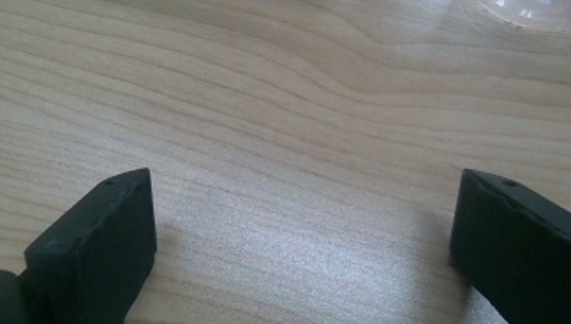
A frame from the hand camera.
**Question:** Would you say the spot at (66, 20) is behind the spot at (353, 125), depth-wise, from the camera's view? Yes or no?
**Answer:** Yes

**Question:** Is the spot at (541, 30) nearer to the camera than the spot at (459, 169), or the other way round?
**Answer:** The spot at (459, 169)

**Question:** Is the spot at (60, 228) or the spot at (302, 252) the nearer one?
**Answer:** The spot at (60, 228)

